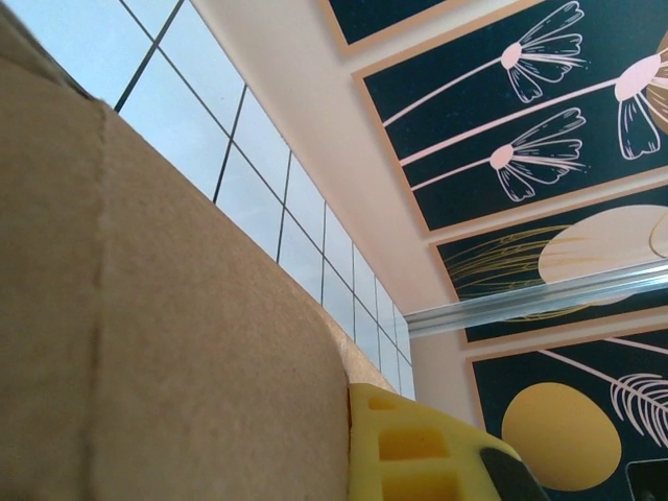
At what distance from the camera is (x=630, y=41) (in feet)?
1.492

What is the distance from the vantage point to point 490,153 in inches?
22.67

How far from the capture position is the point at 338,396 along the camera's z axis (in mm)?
84

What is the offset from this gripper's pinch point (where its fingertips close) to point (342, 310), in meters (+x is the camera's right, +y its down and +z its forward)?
(0.013, 0.042, 0.451)

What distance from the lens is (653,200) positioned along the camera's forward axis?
2.114 ft

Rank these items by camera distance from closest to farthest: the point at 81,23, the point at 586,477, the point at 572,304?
the point at 81,23, the point at 586,477, the point at 572,304

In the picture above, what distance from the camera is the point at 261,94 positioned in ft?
1.589

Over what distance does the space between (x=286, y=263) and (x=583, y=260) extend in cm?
61.9

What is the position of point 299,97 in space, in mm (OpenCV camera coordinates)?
(-40, -191, 506)

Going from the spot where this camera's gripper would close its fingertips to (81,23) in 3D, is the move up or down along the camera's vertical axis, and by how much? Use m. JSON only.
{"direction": "up", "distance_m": 0.179}

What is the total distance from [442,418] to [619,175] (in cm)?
68.4

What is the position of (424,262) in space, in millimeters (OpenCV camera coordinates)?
(172, 18, 772)

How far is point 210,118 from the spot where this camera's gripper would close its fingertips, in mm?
334

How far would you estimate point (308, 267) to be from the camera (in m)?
0.480

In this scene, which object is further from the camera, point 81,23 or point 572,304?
point 572,304

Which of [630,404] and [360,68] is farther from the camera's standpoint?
[630,404]

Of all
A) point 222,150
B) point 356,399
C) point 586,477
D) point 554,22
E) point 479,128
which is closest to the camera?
point 356,399

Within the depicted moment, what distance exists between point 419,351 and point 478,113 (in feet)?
1.782

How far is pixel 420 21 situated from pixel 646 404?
0.704 meters

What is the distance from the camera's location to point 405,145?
566 mm

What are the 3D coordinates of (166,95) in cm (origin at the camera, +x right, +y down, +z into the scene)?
(-12.8, -12.2, 31.8)

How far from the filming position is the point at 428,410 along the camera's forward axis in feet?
0.252

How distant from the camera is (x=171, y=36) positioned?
345 millimetres

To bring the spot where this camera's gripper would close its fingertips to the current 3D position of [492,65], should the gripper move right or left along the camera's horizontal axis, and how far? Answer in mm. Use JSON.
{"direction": "right", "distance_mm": 185}

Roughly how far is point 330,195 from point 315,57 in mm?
204

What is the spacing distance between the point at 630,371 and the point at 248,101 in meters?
0.769

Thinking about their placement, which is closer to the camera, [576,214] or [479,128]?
[479,128]
